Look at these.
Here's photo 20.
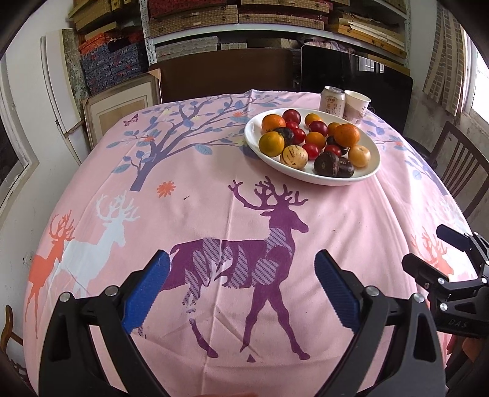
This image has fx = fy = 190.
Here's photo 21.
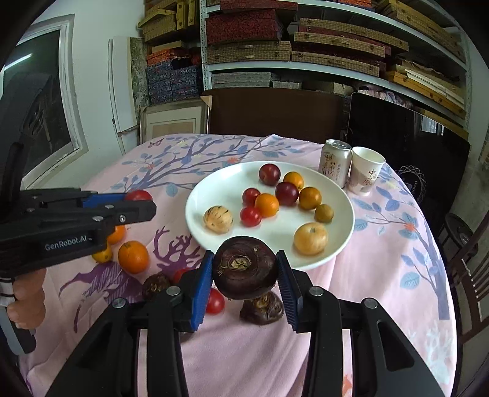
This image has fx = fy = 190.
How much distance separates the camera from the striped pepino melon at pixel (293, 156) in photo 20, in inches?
I'd estimate 9.9 inches.
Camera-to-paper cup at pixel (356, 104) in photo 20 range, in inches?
Around 13.7 inches.
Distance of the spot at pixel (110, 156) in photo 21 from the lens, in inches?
Roughly 44.4 inches from the viewpoint.
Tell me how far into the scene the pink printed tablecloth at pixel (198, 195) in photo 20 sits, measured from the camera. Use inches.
The pink printed tablecloth at pixel (198, 195) in photo 20 sits about 10.1 inches away.
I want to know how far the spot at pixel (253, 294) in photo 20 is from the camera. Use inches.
Roughly 6.7 inches from the viewpoint.
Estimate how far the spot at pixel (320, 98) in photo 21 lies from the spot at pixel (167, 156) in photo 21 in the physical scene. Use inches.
About 34.6 inches.
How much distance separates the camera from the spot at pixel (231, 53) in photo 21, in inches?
It's about 33.6 inches away.
